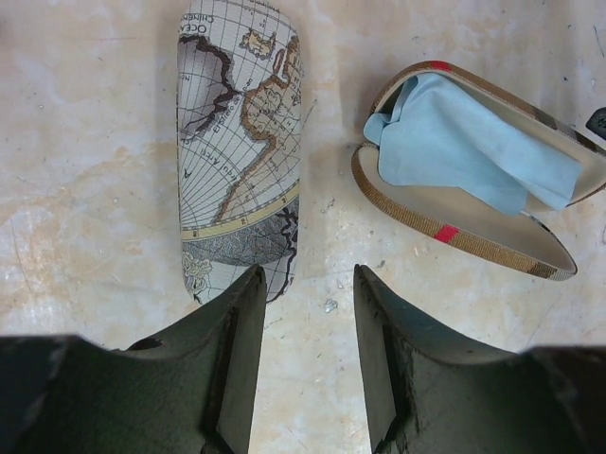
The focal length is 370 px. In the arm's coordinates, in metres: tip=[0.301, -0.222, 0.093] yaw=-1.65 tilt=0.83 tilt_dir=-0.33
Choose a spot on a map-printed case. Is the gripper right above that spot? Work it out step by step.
Map-printed case: pixel (238, 142)
Where the gripper would land: (287, 257)
Offset right in the image ≈ -0.025 m
Offset up in the image ≈ 0.058 m
Image right, in the arm's axes = (cos(yaw), sin(yaw)) = (cos(-1.65), sin(-1.65)) = (-0.079, -0.997)
Image up, in the arm's axes = (-sin(yaw), cos(yaw)) = (0.997, -0.079)
Move = offset right * image right + offset up * image up = -0.025 * (-0.079, -0.997) + 0.058 * (0.997, -0.079) = (0.060, 0.020) m
New position = tip + move = (0.301, -0.222) + (0.060, 0.020) = (0.361, -0.202) m
Length of the move = sqrt(0.060^2 + 0.020^2) = 0.063 m
Lined up (within 0.02 m)? 0.063 >= 0.02, so no
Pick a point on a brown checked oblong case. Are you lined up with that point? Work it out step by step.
Brown checked oblong case: pixel (492, 228)
Where the gripper would land: (287, 257)
Offset right in the image ≈ 0.125 m
Offset up in the image ≈ 0.013 m
Image right, in the arm's axes = (cos(yaw), sin(yaw)) = (cos(-1.65), sin(-1.65)) = (-0.079, -0.997)
Image up, in the arm's axes = (-sin(yaw), cos(yaw)) = (0.997, -0.079)
Move = offset right * image right + offset up * image up = 0.125 * (-0.079, -0.997) + 0.013 * (0.997, -0.079) = (0.003, -0.126) m
New position = tip + move = (0.301, -0.222) + (0.003, -0.126) = (0.304, -0.348) m
Length of the move = sqrt(0.003^2 + (-0.126)^2) = 0.126 m
Lined up (within 0.02 m)? 0.126 >= 0.02, so no
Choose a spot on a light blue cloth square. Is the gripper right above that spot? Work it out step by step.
Light blue cloth square: pixel (464, 132)
Where the gripper would land: (287, 257)
Offset right in the image ≈ 0.108 m
Offset up in the image ≈ 0.070 m
Image right, in the arm's axes = (cos(yaw), sin(yaw)) = (cos(-1.65), sin(-1.65)) = (-0.079, -0.997)
Image up, in the arm's axes = (-sin(yaw), cos(yaw)) = (0.997, -0.079)
Move = offset right * image right + offset up * image up = 0.108 * (-0.079, -0.997) + 0.070 * (0.997, -0.079) = (0.061, -0.113) m
New position = tip + move = (0.301, -0.222) + (0.061, -0.113) = (0.362, -0.335) m
Length of the move = sqrt(0.061^2 + (-0.113)^2) = 0.128 m
Lined up (within 0.02 m)? 0.128 >= 0.02, so no
